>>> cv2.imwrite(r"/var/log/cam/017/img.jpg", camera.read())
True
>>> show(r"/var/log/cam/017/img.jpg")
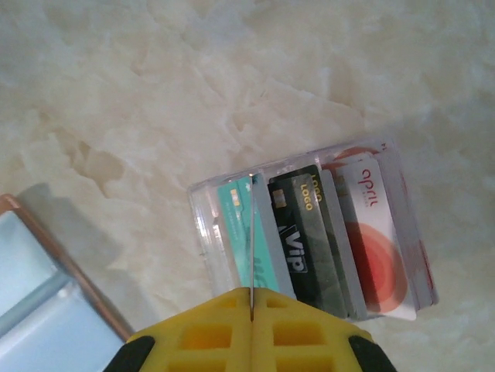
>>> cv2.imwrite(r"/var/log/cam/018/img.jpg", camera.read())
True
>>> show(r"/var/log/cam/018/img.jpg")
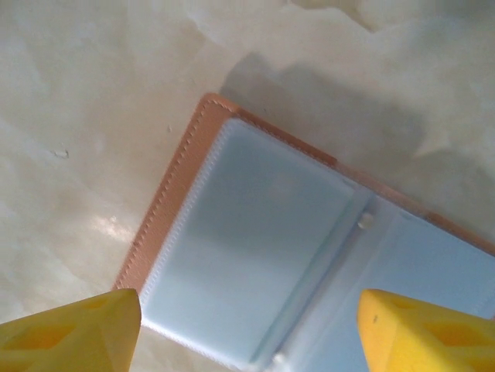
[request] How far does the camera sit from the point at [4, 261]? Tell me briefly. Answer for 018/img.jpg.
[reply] I'd estimate 5.4 in.
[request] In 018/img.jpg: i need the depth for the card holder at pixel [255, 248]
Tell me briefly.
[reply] About 4.8 in from the camera.
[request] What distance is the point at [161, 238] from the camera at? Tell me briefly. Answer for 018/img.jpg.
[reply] It's 5.2 in away.
